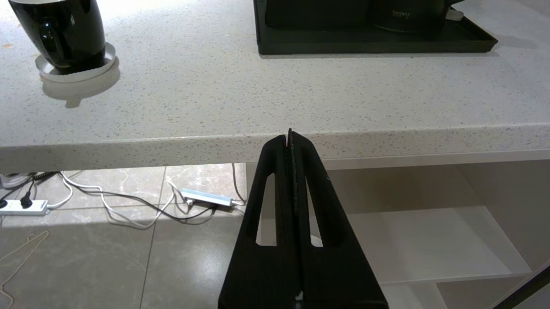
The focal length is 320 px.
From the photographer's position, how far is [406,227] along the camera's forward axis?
66.1 centimetres

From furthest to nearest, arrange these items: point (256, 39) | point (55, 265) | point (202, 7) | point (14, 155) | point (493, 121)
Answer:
point (55, 265) → point (202, 7) → point (256, 39) → point (493, 121) → point (14, 155)

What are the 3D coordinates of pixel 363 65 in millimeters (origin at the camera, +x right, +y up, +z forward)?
(120, 120, 435)

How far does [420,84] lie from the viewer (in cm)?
40.4

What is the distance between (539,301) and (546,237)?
0.15 meters

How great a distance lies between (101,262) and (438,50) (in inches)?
45.89

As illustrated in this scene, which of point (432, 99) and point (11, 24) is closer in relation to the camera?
point (432, 99)

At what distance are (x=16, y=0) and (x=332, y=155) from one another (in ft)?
1.32

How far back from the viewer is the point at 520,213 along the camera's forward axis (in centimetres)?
63.1

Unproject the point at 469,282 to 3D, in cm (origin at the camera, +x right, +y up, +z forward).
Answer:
(50.2, -33.2, 82.9)

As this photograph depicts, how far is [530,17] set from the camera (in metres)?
0.58

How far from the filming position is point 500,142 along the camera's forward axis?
360mm

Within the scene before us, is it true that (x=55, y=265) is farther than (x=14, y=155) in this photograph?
Yes

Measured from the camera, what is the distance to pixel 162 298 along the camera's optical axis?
1003 mm

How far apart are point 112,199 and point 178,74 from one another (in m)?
1.03

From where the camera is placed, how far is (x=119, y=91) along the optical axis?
376 mm

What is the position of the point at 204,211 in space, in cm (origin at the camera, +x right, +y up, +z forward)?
(-27.8, -22.1, 122.7)

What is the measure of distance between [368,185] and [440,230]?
171 millimetres

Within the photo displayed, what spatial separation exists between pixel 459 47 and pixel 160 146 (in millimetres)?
436

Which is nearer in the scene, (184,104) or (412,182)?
(184,104)

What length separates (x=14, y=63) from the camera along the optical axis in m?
0.42

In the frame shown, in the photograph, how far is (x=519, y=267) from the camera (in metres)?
0.62

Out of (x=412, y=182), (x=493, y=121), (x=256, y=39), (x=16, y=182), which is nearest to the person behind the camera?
(x=493, y=121)
